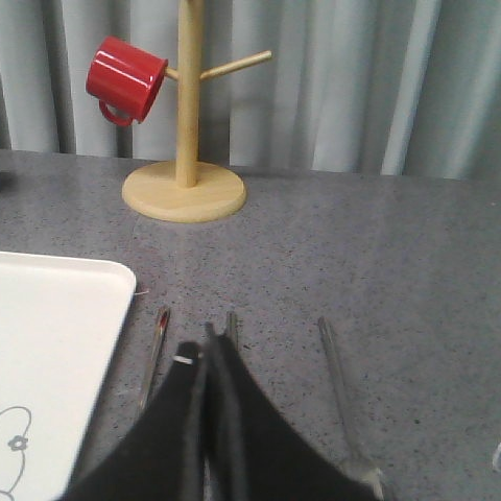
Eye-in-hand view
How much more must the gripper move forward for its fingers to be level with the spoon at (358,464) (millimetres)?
147 millimetres
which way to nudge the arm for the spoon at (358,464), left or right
Right
